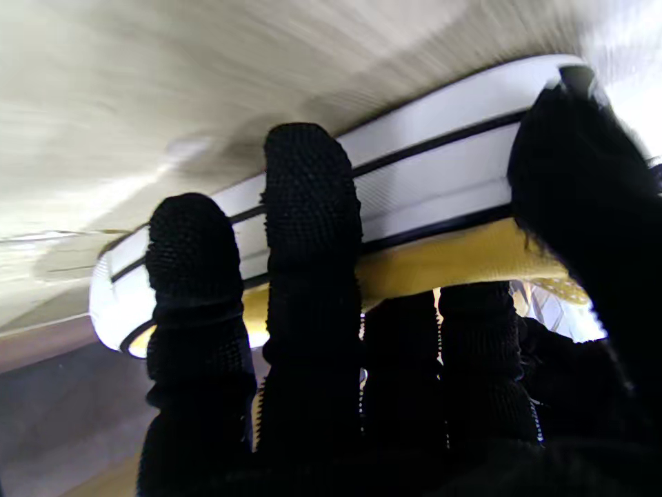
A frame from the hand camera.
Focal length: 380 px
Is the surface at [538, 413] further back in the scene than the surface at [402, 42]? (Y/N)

Y

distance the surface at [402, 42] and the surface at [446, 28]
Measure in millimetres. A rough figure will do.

8

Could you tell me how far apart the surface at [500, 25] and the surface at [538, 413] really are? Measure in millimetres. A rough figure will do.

235

